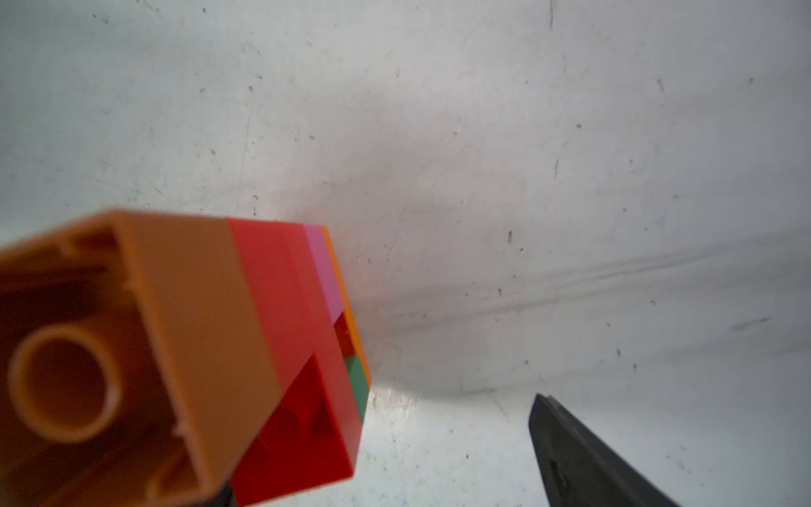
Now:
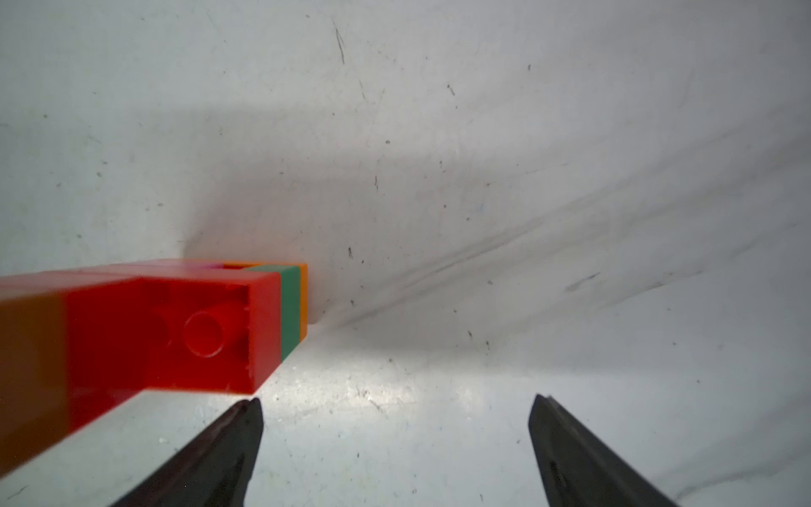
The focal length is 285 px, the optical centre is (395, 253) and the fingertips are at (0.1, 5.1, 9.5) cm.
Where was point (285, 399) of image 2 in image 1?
[402, 380]
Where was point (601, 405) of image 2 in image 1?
[738, 459]
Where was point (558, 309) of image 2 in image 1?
[717, 347]
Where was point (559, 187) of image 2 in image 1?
[751, 217]
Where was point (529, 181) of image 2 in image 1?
[721, 203]
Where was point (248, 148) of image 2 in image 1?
[424, 98]
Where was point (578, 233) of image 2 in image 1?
[758, 270]
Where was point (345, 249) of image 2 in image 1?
[506, 232]
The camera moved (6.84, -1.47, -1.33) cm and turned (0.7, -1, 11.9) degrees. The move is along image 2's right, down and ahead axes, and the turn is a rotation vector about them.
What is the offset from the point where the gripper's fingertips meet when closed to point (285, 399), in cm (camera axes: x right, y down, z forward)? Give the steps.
In image 1: (402, 380)
Lens distortion: small
With the camera's turn undone = (402, 380) rotated by (-0.7, 1, -11.9) degrees = (434, 380)
Parallax in x = 434 - 285 = 149 px
Pixels from centre = 434 - 395 = 39 px
Depth = (focal length × move right - pixels from centre × move ahead) / parallax = (285 × 6.84 - 39 × (-1.33)) / 149 = (1949.4 - (-51.87)) / 149 = 2001.27 / 149 = 13.4 cm
Right of the camera ≈ -5.1 cm
Down from the camera ≈ 6.4 cm
From the fingertips = (right, down, depth) - fingertips = (-5.1, 6.4, 13.4) - (0.1, 5.1, 9.5) = (-5.2, 1.3, 3.9) cm
Would the fingertips close on that exact spot? no
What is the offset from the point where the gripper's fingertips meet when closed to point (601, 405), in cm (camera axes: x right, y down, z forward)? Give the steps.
In image 1: (738, 459)
Lens distortion: small
With the camera's turn undone = (738, 459) rotated by (-0.7, 1, -11.9) degrees = (790, 391)
Parallax in x = 790 - 601 = 189 px
Pixels from centre = 790 - 395 = 395 px
Depth = (focal length × move right - pixels from centre × move ahead) / parallax = (285 × 6.84 - 395 × (-1.33)) / 189 = (1949.4 - (-525.35)) / 189 = 2474.75 / 189 = 13.1 cm
Right of the camera ≈ 9.5 cm
Down from the camera ≈ 6.6 cm
From the fingertips = (right, down, depth) - fingertips = (9.5, 6.6, 13.1) - (0.1, 5.1, 9.5) = (9.4, 1.5, 3.6) cm
Would the fingertips close on that exact spot? no
